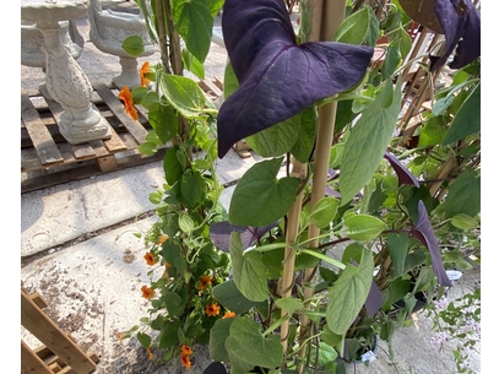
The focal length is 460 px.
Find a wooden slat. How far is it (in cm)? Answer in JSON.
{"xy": [53, 336], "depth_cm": 109.3}
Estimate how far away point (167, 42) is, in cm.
70.5
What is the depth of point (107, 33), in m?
2.227
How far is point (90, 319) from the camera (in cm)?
138.6
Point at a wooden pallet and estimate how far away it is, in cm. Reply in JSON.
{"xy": [90, 155], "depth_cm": 188.4}
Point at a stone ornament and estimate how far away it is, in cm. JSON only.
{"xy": [64, 63], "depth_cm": 185.6}
